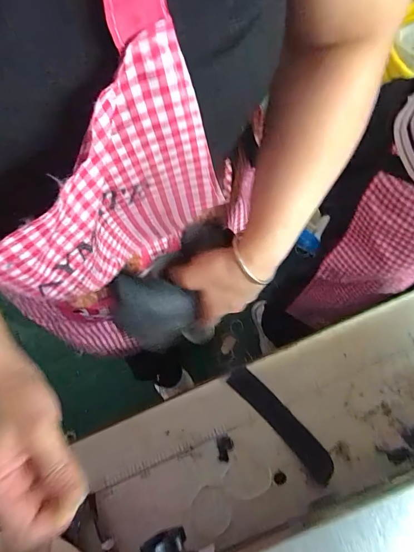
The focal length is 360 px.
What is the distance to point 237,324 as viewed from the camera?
127.1cm

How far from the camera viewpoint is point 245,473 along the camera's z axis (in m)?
0.465

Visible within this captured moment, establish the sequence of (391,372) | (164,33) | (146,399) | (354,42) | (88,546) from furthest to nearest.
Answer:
1. (146,399)
2. (391,372)
3. (88,546)
4. (354,42)
5. (164,33)

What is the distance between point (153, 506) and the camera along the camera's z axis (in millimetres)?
448

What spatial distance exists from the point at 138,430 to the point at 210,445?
96mm

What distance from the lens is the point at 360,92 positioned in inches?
11.34

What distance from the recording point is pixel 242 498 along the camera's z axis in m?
0.454

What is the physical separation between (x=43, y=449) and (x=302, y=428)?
0.338m

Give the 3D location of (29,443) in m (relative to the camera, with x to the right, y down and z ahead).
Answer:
(-0.124, 0.117, 0.254)

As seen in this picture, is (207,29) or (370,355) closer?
(207,29)

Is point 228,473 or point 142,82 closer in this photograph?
point 142,82

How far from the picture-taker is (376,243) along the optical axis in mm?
505

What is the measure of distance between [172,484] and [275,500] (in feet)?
0.425

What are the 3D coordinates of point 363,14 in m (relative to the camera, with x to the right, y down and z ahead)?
(0.104, -0.173, 0.241)

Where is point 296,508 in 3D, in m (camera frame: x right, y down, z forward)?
(0.110, 0.286, 0.448)

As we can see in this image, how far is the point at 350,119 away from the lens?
299 millimetres

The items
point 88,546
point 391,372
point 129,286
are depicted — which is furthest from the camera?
point 391,372

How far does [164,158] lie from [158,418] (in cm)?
37.6

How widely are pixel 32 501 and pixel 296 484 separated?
33.0 cm

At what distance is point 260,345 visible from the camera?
1247 millimetres

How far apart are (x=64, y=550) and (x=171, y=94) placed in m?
0.493

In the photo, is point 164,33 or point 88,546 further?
point 88,546

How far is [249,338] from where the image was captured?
125.5 centimetres
